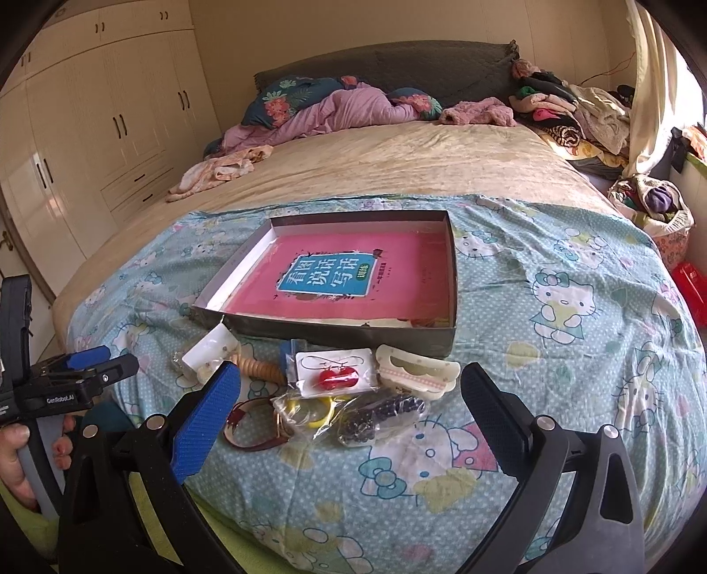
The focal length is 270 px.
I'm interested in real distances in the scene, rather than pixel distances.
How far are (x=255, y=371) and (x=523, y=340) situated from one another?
268mm

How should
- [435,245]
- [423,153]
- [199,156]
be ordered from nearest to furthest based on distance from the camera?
[435,245], [423,153], [199,156]

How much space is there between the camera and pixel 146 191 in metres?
1.745

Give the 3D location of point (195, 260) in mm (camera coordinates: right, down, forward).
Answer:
(-293, -56, 448)

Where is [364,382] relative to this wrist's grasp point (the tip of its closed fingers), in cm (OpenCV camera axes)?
(1.0, 4.0, 8.7)

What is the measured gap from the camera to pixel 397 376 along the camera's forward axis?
0.218 metres

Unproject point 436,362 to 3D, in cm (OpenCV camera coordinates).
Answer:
(7.2, 6.2, 21.6)

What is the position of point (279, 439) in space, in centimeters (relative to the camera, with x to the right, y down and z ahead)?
(-6.1, 12.7, 20.0)

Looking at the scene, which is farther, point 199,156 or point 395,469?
point 199,156

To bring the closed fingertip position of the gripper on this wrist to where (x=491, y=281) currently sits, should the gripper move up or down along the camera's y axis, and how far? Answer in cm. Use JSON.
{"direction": "up", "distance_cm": 4.6}

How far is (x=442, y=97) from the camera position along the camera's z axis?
4.816 feet

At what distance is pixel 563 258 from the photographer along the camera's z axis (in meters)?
0.297

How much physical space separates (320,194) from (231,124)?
2.613 meters

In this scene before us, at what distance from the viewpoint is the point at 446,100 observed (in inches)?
58.04

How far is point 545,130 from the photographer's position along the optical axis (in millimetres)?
1030

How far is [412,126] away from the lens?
46.33 inches

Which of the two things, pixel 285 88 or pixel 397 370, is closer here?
pixel 397 370

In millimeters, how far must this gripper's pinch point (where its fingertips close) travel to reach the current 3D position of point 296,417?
105

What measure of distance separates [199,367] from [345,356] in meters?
0.168

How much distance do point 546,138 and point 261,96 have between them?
159.4cm

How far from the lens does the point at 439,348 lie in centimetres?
23.1

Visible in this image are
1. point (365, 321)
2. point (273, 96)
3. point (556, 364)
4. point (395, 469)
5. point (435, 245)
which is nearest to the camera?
point (395, 469)

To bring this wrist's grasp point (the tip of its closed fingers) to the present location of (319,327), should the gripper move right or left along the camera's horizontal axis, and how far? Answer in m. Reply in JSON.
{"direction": "left", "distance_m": 0.030}

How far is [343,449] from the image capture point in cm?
19.5

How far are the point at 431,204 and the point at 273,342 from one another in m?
0.370

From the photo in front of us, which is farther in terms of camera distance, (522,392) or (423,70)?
(423,70)

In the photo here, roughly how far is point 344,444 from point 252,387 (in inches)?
4.66
